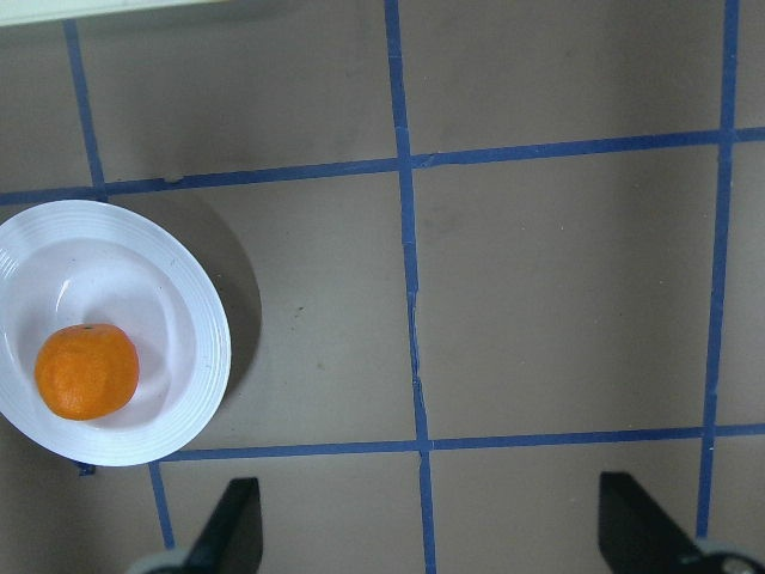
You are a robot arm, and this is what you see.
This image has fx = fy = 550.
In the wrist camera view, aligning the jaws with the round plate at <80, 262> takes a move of 0.259 m to the left and 0.051 m up.
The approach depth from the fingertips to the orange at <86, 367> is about 0.250 m.
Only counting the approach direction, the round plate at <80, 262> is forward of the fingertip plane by 0.292 m.
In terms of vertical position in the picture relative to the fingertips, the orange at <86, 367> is further up.
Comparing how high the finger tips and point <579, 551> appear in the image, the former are higher.
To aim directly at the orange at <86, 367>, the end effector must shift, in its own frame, down.
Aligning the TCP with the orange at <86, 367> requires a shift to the left.
